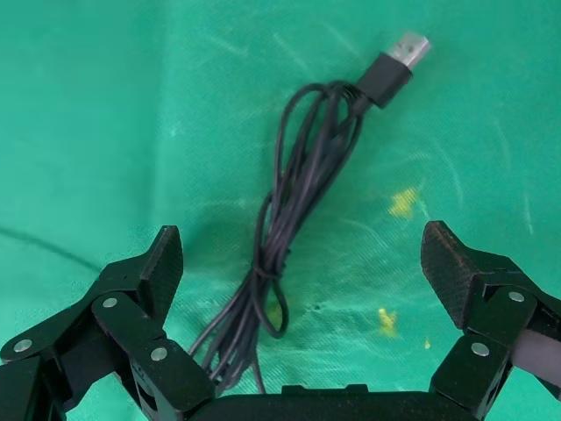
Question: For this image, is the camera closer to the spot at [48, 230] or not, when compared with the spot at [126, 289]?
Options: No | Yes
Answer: No

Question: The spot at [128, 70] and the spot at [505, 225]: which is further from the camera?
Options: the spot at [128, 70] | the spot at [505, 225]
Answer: the spot at [505, 225]

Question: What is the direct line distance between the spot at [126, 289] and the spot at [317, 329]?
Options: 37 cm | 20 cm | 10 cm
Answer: 10 cm

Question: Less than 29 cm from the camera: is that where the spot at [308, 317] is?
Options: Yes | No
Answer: Yes

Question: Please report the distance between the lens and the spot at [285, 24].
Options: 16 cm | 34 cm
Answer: 16 cm

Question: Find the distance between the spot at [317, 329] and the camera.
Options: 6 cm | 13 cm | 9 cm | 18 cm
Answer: 18 cm

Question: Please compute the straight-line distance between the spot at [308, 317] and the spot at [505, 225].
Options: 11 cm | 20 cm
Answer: 11 cm

